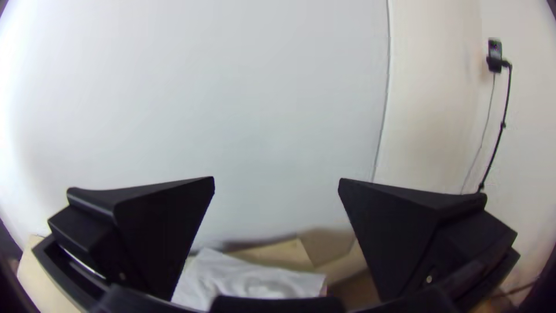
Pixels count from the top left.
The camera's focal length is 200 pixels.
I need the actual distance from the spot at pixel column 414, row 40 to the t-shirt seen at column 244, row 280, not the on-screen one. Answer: Around 65.3 centimeters.
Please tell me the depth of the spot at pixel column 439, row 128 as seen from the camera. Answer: Around 33.9 centimeters.
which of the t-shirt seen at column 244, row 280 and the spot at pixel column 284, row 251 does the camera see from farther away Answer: The spot at pixel column 284, row 251.
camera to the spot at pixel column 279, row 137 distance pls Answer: Around 40.2 centimeters.
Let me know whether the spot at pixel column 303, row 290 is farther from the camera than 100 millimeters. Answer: Yes.
